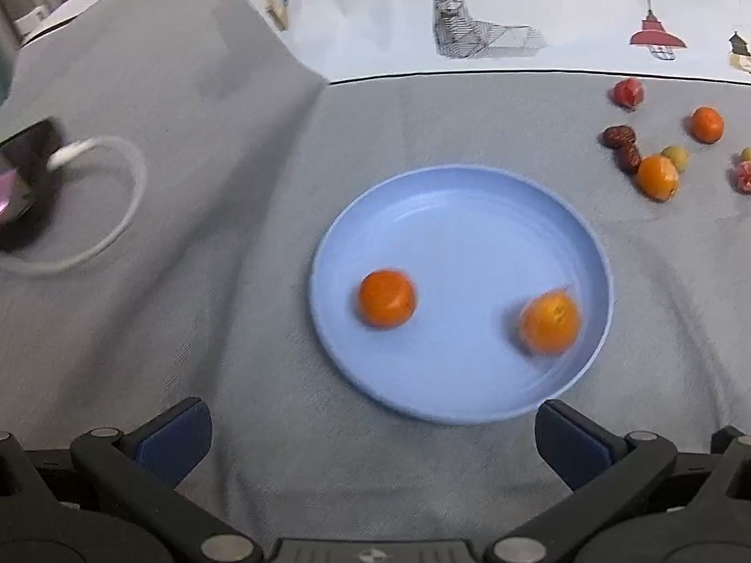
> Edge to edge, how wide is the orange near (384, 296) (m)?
0.037 m
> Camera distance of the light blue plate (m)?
0.357 m
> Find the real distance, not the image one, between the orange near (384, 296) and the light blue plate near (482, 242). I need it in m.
0.093 m
